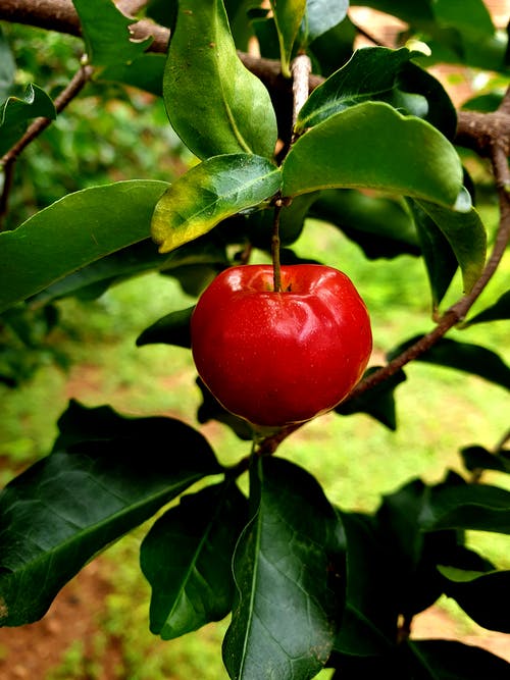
Measured end to end, the fruit stem is approximately 1.2 centimeters.
The real width of the acerola cherry is roughly 2.3 centimeters.
The fruit stem has a width of 0.1 centimeters.
